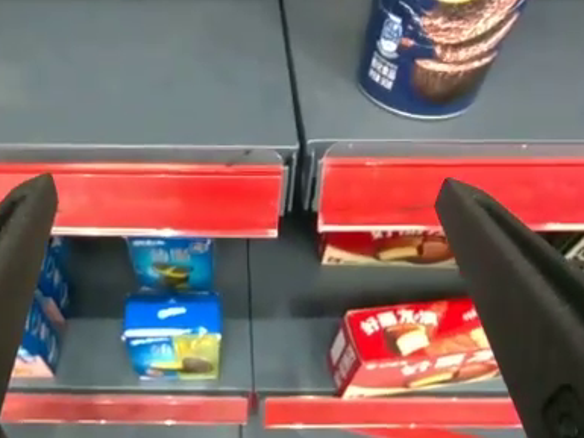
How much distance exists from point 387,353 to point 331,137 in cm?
33.0

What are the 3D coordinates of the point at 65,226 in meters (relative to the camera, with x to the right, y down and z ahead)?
(-0.124, 0.004, 0.258)

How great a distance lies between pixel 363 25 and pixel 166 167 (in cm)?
16.6

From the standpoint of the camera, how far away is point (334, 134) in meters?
0.270

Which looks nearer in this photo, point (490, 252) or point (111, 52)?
point (490, 252)

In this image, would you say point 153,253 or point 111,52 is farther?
point 153,253

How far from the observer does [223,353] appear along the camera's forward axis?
0.623 meters

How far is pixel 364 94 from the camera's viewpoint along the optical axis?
289 millimetres

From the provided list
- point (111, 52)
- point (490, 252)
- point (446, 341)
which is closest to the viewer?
point (490, 252)

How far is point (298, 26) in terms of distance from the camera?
1.055 feet

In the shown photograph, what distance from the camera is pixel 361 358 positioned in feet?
1.736

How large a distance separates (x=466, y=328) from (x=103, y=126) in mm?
444

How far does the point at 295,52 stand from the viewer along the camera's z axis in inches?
12.05

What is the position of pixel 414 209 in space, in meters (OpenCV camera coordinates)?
(0.064, -0.005, 0.279)

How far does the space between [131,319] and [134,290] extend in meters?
0.154

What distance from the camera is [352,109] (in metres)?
0.282

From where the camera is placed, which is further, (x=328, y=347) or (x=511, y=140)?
(x=328, y=347)

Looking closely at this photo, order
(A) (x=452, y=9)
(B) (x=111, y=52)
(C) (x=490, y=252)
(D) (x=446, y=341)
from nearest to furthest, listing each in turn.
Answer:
(C) (x=490, y=252) < (A) (x=452, y=9) < (B) (x=111, y=52) < (D) (x=446, y=341)

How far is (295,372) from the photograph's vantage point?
2.043 ft

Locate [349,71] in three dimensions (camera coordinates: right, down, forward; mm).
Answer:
(33, -87, 300)

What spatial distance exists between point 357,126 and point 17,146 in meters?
0.181

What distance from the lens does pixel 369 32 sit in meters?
0.270

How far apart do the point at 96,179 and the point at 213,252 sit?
1.154 ft
